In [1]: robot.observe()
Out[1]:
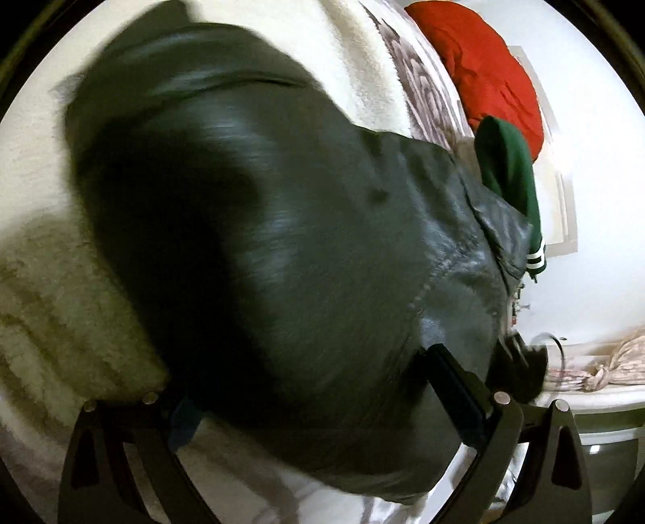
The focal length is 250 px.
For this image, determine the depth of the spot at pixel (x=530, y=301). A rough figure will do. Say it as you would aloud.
fifty-three inches
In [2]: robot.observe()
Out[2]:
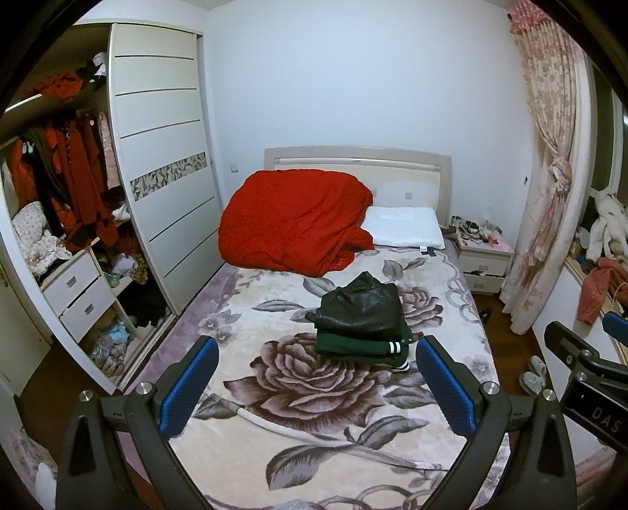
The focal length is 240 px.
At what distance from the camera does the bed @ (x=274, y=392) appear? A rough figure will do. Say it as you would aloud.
twenty-eight inches
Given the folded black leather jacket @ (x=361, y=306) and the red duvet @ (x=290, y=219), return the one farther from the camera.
the red duvet
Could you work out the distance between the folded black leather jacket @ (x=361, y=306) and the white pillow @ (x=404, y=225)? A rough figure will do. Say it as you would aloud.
thirty-four inches
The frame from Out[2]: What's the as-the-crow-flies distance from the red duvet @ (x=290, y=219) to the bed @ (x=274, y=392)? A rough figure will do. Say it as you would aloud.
thirty-five inches
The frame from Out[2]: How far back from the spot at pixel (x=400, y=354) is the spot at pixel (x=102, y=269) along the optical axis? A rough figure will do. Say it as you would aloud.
sixteen inches
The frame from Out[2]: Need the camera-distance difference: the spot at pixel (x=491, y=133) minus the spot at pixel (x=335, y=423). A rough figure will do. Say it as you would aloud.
twenty-three inches
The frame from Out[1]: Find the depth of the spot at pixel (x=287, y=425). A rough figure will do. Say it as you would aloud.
three inches
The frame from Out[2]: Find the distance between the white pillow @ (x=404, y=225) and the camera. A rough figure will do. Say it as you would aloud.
fifty-eight inches
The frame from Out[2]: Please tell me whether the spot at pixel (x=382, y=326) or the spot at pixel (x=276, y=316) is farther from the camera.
the spot at pixel (x=276, y=316)
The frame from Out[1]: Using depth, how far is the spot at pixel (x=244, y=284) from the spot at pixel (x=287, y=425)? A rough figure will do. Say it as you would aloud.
two inches
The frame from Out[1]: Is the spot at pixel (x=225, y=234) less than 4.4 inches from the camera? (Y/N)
Y
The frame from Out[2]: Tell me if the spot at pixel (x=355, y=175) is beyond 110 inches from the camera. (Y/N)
N
